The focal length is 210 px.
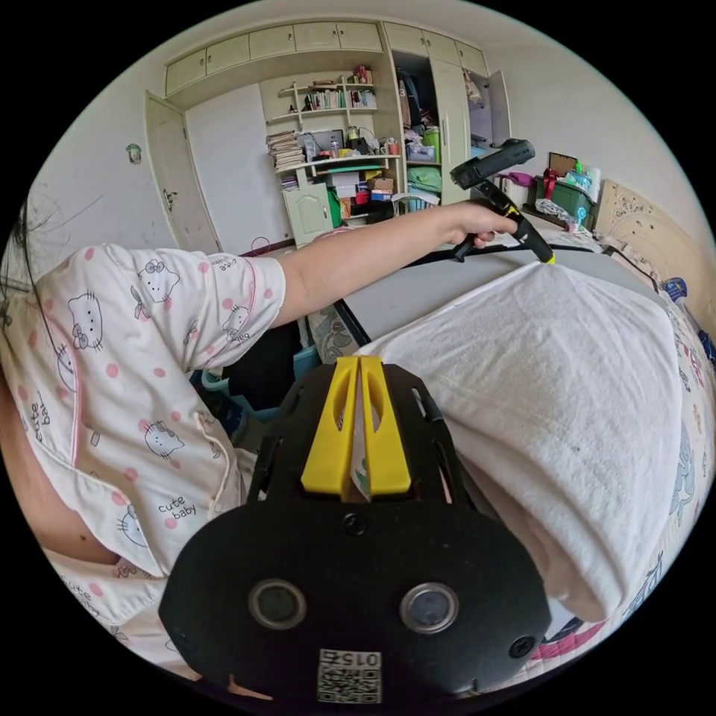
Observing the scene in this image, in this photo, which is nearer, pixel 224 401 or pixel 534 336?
pixel 534 336

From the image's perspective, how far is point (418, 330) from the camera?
8.54 inches

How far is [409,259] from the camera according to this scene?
0.268 meters

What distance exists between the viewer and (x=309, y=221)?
7.918 ft

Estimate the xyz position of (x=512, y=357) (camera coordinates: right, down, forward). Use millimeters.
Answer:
(152, -4, 174)

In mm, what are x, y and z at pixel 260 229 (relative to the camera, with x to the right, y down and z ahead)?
(-1580, -2143, 2803)

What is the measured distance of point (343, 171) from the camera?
220.7 cm

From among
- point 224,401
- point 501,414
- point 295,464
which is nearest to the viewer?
point 295,464

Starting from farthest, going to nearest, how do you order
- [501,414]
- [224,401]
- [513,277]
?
[224,401] → [513,277] → [501,414]

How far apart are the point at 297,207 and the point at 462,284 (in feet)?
9.423

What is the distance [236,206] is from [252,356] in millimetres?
3390

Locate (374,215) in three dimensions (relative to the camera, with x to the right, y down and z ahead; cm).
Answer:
(24.4, -220.2, 273.4)

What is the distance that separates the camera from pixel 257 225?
274.0 cm

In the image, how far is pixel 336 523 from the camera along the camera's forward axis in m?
0.045

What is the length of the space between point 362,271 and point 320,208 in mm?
2839

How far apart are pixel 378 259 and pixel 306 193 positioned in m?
2.828

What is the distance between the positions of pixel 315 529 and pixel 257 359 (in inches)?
23.75

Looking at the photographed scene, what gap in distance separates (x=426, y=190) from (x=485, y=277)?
10.754 feet

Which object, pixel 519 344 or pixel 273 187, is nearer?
pixel 519 344

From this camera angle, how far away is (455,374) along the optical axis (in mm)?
175

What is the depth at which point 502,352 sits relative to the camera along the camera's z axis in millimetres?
180

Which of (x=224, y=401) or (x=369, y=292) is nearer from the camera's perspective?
(x=369, y=292)

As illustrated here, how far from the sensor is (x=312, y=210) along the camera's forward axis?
2309 millimetres
